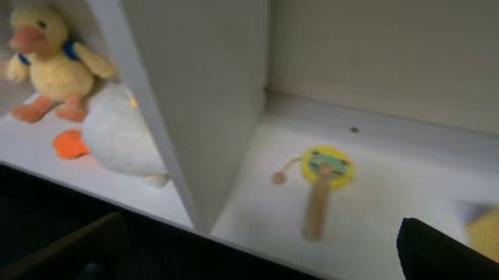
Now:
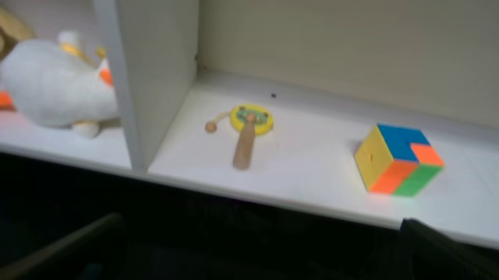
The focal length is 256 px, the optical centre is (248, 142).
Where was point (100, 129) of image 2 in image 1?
[166, 179]
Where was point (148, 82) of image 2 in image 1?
[209, 158]
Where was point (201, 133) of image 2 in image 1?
[268, 185]
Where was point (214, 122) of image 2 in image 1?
[282, 172]
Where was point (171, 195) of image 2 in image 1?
hidden
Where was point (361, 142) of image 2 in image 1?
[478, 205]
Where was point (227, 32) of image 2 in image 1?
[302, 57]
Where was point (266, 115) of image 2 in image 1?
[344, 163]
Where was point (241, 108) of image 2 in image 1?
[314, 153]
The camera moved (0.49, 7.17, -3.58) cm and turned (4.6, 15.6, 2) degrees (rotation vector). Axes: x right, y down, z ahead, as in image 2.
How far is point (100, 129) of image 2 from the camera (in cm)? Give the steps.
In image 1: (166, 179)
Lens distortion: small
With the camera's turn undone = (166, 179) rotated by (-4.6, -15.6, -2) degrees = (79, 212)
Parallax in y = 212 − 129 = 83 px
Pixels from centre = 212 − 142 = 70 px
Depth = (focal length × move down − pixels from centre × move ahead) ÷ parallax = (256 × 7.17 − 70 × (-3.58)) ÷ 83 = (1835.52 − (-250.6)) ÷ 83 = 2086.12 ÷ 83 = 25.1 cm
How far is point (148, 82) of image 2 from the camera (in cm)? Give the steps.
In image 1: (209, 158)
Lens distortion: small
With the camera's turn undone = (209, 158) rotated by (-4.6, -15.6, -2) degrees = (133, 184)
Parallax in y = 184 − 82 = 102 px
Pixels from centre = 184 − 142 = 42 px
Depth = (focal length × move down − pixels from centre × move ahead) ÷ parallax = (256 × 7.17 − 42 × (-3.58)) ÷ 102 = (1835.52 − (-150.36)) ÷ 102 = 1985.88 ÷ 102 = 19.5 cm
